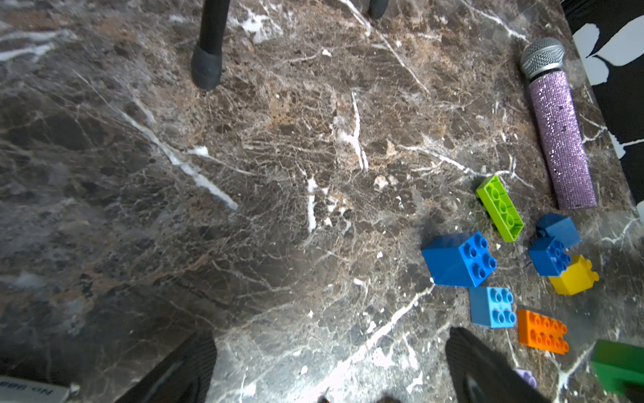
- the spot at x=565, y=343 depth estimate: 26.0 cm.
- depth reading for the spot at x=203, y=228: 15.4 cm.
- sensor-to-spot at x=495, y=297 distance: 21.5 cm.
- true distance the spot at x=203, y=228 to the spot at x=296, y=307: 7.7 cm.
